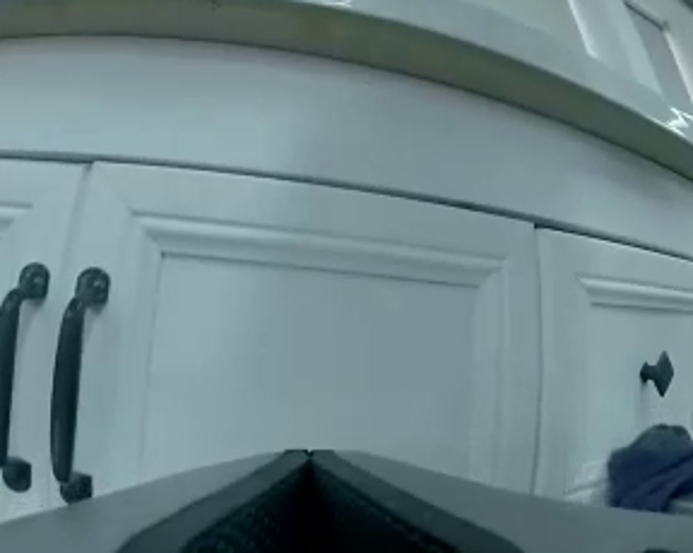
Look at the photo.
Prompt: At what distance from the camera does pixel (362, 328) appear?
Response: About 20.4 centimeters

Prompt: Work out how far pixel (42, 140) is from the camera's viewpoint.
Response: About 16.4 centimeters

Prompt: I'd like the distance from the camera to pixel (386, 121).
Response: About 22.8 centimeters

Prompt: Compared with pixel (167, 251), is pixel (595, 63) closer to the camera? (Y/N)
Response: N

